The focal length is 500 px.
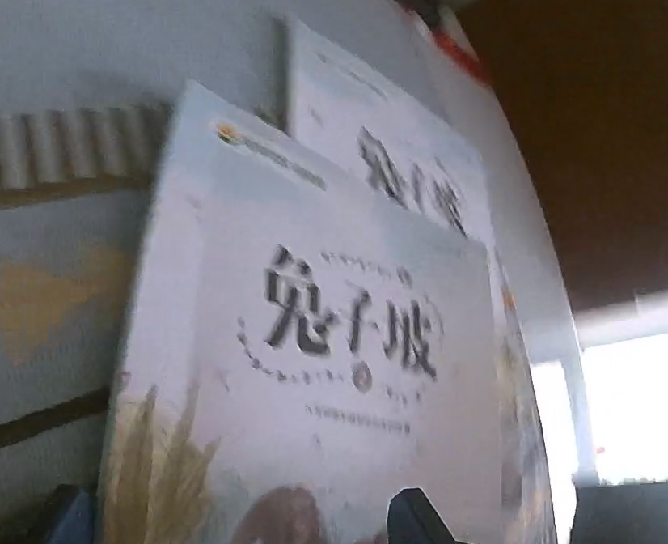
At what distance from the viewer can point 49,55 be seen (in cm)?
13.2

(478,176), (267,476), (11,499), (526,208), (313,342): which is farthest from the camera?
(526,208)

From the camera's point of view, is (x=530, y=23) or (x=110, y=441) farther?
(x=530, y=23)

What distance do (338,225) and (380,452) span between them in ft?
0.28

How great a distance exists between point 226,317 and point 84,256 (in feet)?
0.15

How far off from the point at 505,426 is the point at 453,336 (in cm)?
8.1

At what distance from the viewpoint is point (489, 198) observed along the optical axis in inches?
13.59

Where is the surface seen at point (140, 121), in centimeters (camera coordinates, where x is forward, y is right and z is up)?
(15.0, -6.1, 5.2)

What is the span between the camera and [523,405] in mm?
298

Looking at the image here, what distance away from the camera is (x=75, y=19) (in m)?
0.14

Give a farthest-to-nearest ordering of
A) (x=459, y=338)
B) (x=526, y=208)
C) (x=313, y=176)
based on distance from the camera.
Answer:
(x=526, y=208) → (x=459, y=338) → (x=313, y=176)

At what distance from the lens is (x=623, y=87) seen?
0.41 meters

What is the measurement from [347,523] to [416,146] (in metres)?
0.20

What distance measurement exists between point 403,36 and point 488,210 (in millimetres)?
141

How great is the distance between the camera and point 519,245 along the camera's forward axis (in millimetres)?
364

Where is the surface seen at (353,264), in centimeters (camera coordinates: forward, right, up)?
(19.0, 0.7, 0.3)

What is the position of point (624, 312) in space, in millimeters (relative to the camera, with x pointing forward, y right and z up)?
(433, 290, -25)

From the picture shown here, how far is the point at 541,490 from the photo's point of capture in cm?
29.9

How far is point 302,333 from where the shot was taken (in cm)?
16.2

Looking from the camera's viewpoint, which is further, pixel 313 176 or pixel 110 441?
pixel 313 176

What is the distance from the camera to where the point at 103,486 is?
10.3 centimetres

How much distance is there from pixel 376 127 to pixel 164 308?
15.8 centimetres
